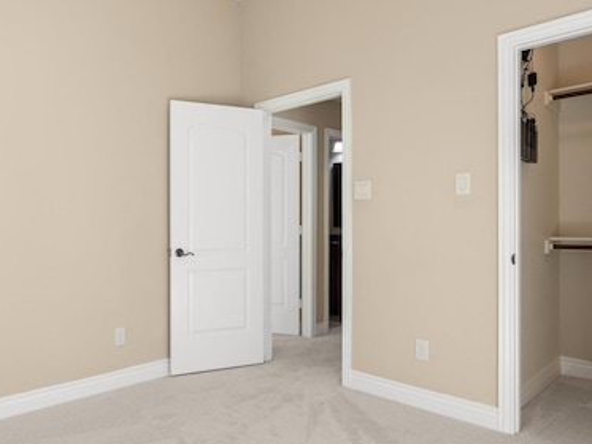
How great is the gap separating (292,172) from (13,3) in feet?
9.97

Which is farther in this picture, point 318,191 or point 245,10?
point 318,191

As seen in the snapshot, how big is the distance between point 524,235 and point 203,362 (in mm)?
2406

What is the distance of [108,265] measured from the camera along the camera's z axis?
3498 mm

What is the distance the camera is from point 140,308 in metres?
3.69

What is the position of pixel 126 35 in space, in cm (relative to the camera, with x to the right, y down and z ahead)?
(-121, -131, 368)

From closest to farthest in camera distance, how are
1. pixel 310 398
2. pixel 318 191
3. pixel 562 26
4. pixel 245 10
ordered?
1. pixel 562 26
2. pixel 310 398
3. pixel 245 10
4. pixel 318 191

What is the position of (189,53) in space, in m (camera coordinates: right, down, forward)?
(-0.84, -1.32, 4.12)

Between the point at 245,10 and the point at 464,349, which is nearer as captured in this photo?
the point at 464,349

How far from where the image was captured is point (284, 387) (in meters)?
3.57

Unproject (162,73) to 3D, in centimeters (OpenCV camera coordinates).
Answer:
(-101, -111, 391)

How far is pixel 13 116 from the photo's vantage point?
301 cm

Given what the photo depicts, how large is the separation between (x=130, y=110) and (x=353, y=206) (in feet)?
5.62

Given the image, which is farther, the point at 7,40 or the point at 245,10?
the point at 245,10

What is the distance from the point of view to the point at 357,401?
331 cm

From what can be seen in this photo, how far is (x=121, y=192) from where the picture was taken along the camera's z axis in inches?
142

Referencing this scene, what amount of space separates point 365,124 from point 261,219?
117 centimetres

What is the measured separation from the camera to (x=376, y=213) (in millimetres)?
3525

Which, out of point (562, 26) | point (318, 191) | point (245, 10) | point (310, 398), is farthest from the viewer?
point (318, 191)

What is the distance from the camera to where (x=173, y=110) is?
3.88 meters

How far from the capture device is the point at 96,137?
3.45m

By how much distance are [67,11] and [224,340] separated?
2576 millimetres

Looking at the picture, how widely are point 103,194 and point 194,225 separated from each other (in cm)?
74
